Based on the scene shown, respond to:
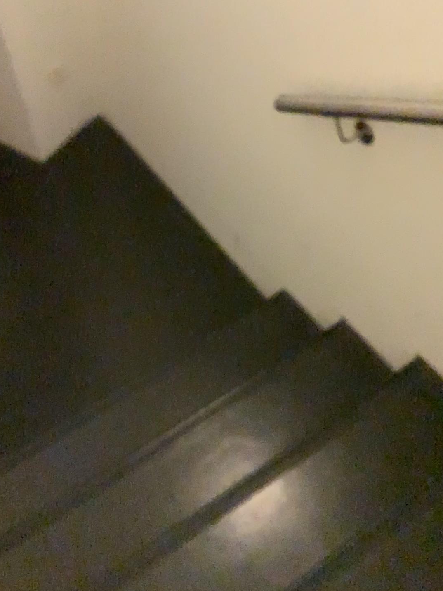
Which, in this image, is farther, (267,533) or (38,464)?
(38,464)

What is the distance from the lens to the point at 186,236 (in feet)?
8.84

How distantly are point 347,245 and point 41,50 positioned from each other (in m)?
1.53

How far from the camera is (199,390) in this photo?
208 cm

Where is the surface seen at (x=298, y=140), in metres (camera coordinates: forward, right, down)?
(1.77, 0.20, -0.41)

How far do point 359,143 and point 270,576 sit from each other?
0.99 metres

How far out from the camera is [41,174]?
288 cm

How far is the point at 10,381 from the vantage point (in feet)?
7.63

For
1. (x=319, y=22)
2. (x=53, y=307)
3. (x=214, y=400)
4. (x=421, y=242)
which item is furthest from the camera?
(x=53, y=307)

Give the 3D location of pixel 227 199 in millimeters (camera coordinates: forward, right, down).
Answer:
(2357, 20, -342)

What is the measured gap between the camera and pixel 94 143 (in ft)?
9.72

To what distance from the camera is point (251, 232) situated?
7.63 ft

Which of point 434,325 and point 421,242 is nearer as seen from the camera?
point 421,242

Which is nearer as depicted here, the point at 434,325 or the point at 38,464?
the point at 434,325

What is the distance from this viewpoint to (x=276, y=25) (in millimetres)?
1570

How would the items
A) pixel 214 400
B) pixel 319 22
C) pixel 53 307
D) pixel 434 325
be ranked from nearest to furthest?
pixel 319 22, pixel 434 325, pixel 214 400, pixel 53 307

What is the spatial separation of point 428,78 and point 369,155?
302 mm

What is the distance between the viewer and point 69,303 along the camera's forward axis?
2504 millimetres

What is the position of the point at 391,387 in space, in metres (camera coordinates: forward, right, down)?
(1.77, 0.44, 0.24)

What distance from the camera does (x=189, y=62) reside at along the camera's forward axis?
6.76 feet

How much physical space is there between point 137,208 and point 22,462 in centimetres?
116

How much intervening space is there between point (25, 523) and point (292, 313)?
1041 millimetres

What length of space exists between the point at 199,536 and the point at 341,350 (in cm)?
72
